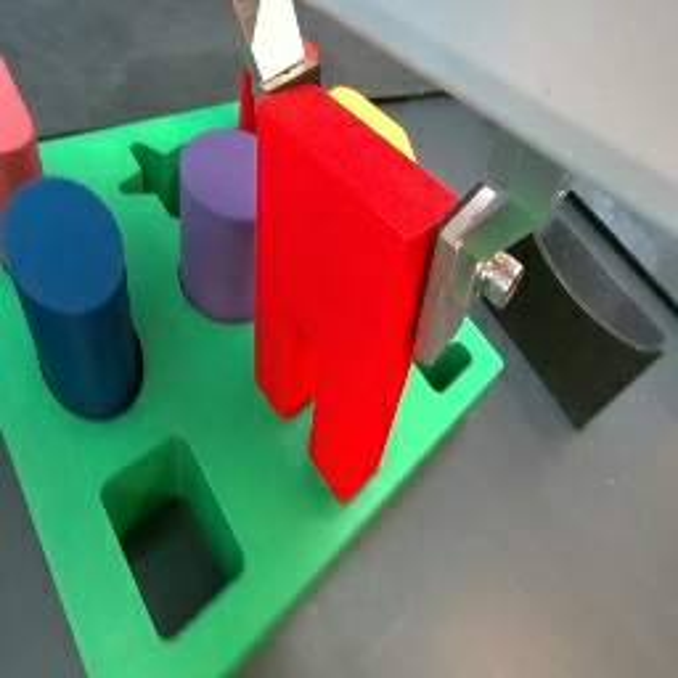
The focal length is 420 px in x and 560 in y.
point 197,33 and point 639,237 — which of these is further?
point 639,237

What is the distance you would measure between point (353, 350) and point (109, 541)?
4.12 inches

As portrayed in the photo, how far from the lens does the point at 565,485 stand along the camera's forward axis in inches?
11.25

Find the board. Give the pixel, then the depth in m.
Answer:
[268,570], 0.161 m

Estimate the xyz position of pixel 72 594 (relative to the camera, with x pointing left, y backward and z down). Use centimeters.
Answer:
(8.8, -14.0, 6.5)

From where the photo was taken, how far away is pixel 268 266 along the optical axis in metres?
0.150

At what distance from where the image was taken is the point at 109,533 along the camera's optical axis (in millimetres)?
152

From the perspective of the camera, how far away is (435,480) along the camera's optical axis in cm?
25.9

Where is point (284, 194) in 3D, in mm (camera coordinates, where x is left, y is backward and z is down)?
(14, -129, -34)

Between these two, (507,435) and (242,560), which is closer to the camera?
(242,560)

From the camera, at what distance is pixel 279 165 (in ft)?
0.412

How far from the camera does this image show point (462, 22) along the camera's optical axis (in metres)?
0.070

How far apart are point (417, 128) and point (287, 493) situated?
1.302 feet

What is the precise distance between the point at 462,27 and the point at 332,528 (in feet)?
0.481

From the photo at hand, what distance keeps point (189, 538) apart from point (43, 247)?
118 millimetres

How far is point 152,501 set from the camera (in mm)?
193

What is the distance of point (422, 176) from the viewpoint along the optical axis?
0.115 meters

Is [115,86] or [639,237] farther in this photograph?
[639,237]
